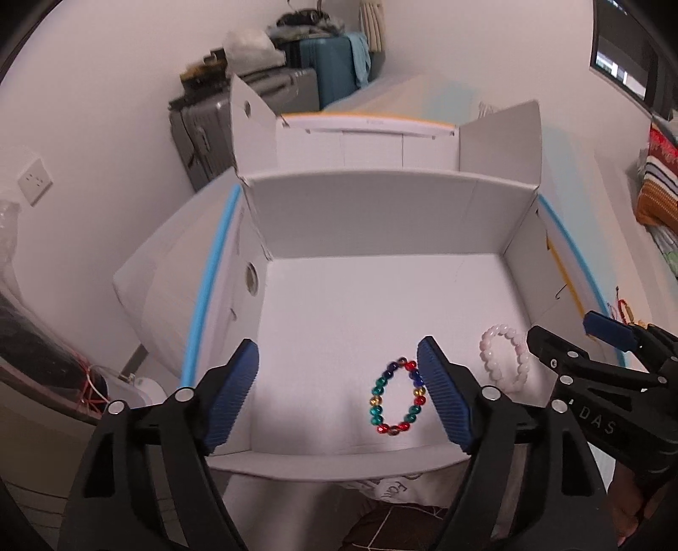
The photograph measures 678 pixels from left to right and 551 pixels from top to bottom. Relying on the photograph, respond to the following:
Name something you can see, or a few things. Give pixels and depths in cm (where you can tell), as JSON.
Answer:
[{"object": "multicoloured bead bracelet", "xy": [398, 398]}, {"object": "open white cardboard box", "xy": [364, 220], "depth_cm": 27.4}]

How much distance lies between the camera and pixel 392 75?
2.964 feet

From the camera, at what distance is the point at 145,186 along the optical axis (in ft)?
1.959

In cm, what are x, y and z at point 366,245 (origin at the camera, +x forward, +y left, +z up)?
(30.6, -3.6, 3.9)

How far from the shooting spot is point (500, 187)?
232mm

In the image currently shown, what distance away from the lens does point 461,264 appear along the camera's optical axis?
1.026ft

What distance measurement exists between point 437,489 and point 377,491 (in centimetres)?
6.1

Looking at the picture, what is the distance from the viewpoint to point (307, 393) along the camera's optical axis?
0.748 ft

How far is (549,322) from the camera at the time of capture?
0.730 feet

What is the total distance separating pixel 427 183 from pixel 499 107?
994mm

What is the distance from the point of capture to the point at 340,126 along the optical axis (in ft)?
1.326

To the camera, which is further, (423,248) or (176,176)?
(176,176)

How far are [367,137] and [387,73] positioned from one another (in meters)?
0.929

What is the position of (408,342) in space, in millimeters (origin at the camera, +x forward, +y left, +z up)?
(255, -73, -65)

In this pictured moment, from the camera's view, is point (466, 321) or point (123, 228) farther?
point (123, 228)

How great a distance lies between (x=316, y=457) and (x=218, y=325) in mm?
133

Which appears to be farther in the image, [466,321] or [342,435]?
[466,321]

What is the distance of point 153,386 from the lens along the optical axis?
2.325 ft
